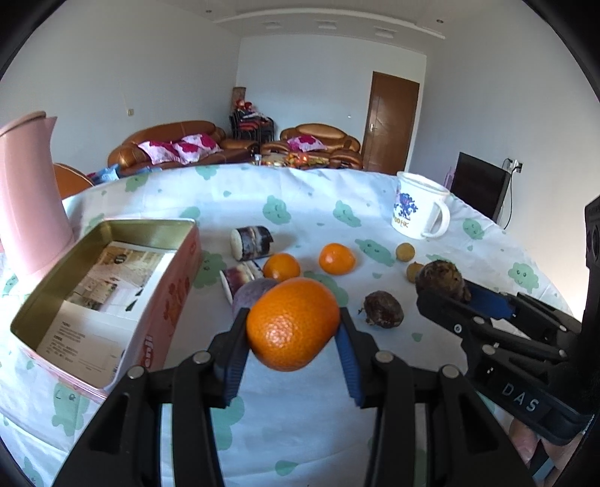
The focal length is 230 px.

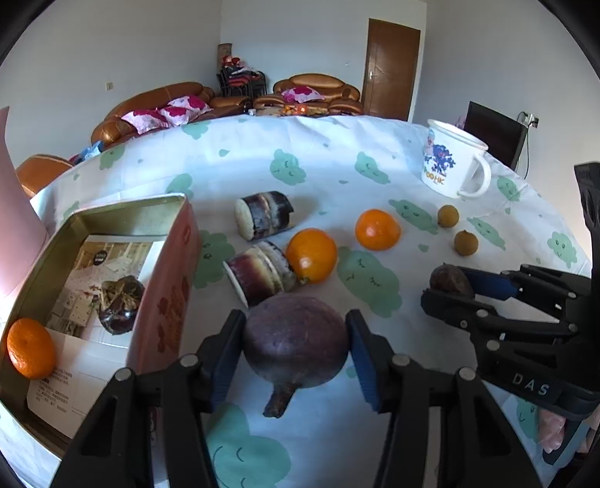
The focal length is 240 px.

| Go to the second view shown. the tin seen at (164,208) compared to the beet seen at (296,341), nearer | beet |
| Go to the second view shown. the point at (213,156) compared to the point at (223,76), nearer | point at (213,156) |
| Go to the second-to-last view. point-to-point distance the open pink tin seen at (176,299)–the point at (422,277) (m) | 0.20 |
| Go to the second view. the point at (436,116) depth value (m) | 2.58 |
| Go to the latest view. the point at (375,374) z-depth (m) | 0.07 |
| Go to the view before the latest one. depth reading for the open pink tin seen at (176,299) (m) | 0.18 |
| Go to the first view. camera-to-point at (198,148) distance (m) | 2.38 |
